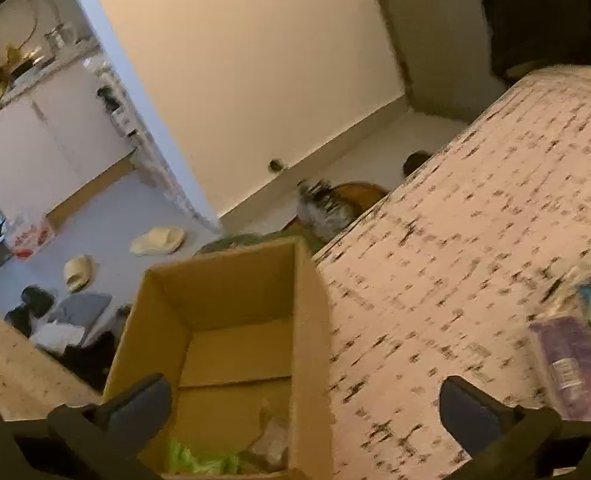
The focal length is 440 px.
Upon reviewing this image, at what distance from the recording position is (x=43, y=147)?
206.3cm

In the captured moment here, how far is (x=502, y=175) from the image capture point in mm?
472

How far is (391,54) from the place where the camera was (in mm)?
1589

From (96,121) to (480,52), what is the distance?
1.896 m

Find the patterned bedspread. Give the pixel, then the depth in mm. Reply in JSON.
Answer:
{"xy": [499, 211], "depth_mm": 432}

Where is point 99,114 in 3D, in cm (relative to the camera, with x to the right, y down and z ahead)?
(-105.3, -69.0, 217.0)

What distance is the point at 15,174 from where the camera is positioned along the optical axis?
2.021 meters

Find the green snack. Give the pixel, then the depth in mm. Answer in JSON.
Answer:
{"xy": [196, 460], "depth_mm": 311}

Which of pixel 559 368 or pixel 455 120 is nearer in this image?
pixel 559 368

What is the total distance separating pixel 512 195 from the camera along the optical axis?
44.3 cm

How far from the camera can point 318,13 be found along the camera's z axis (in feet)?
4.507

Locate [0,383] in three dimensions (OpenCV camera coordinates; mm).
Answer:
(-447, 207, 539)

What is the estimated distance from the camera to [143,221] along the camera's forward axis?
1.765 meters

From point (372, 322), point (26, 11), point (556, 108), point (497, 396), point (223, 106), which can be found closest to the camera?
point (497, 396)

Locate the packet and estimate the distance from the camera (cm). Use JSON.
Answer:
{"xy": [269, 442], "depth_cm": 30.4}

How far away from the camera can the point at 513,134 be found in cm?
51.1

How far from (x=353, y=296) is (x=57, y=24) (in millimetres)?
2726

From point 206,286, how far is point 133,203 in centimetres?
170.3

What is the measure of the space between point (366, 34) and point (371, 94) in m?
0.233

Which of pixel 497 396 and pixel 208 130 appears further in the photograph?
pixel 208 130
